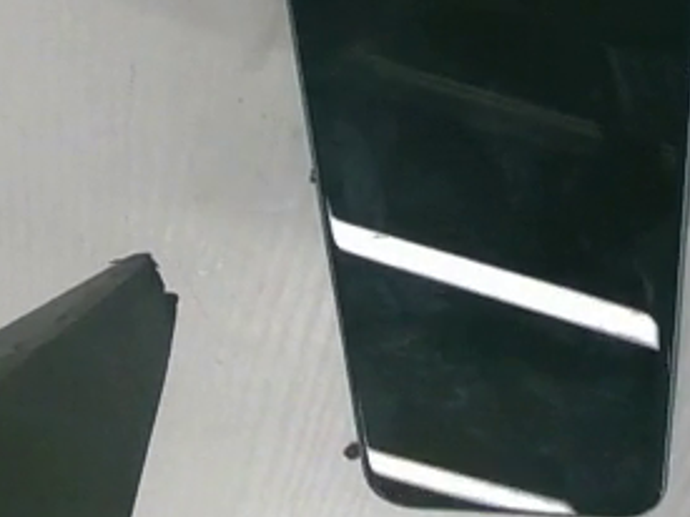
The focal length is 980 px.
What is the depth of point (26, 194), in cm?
20.7
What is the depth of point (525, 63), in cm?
17.2
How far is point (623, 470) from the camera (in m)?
0.222
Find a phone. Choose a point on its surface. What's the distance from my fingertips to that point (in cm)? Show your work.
Where the fingertips would meet: at (453, 264), depth ≈ 14.9 cm
Phone: at (500, 58), depth ≈ 17.2 cm
Forward = object depth − fingertip depth = 17.2 − 14.9 = 2.3 cm
Right of the fingertips ≈ 0.8 cm
Down from the fingertips ≈ -3.3 cm
Distance = √(forward² + right² + down²) = √(2.3² + 0.8² + (-3.3)²) = 4.1 cm
